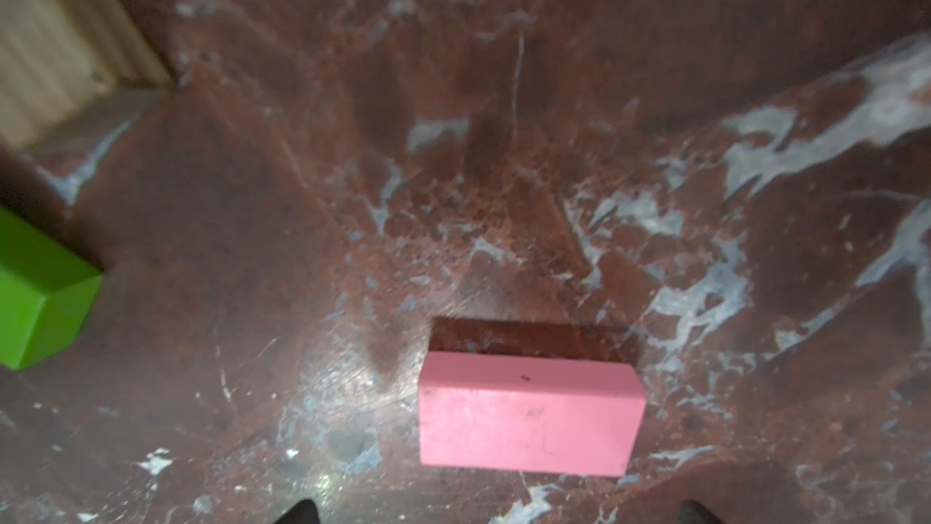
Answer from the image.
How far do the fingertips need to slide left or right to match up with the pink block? right by 3 millimeters
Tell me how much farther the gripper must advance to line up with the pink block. about 13 millimeters
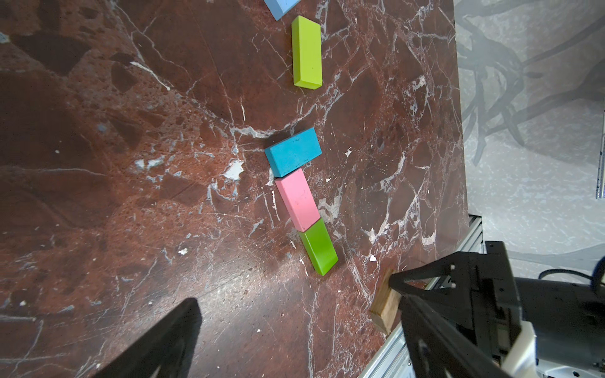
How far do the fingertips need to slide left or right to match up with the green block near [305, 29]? right by 5 millimeters
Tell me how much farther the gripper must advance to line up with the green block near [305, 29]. about 207 millimeters
